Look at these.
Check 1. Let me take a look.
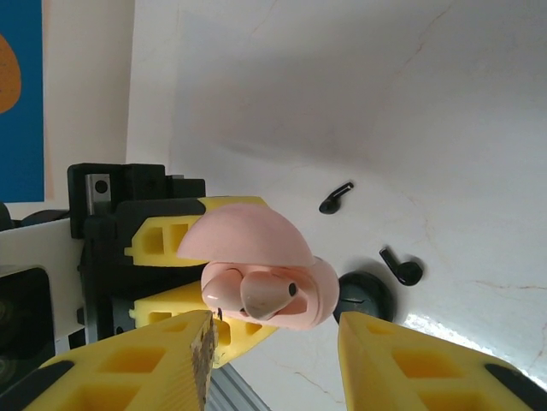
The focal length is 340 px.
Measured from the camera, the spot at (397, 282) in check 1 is 23 centimeters away.
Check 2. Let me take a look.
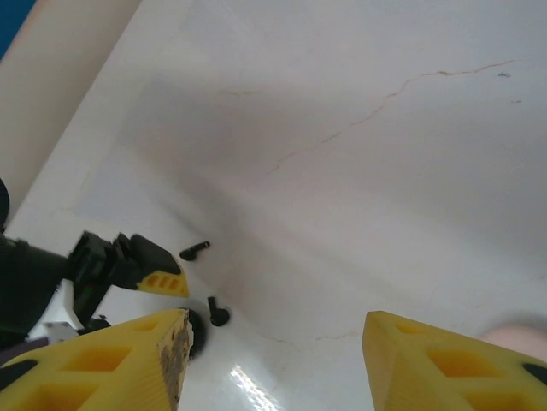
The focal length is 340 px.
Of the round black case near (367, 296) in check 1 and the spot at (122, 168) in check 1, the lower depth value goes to the spot at (122, 168) in check 1.
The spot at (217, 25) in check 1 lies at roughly 39 centimeters from the camera.
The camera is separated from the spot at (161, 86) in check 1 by 52 centimeters.
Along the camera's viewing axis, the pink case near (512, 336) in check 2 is 18 centimeters out.
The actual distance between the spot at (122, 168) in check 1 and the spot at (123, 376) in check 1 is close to 12 centimeters.
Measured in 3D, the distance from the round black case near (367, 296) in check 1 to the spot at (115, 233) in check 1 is 17 centimeters.
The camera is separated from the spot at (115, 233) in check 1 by 14 centimeters.
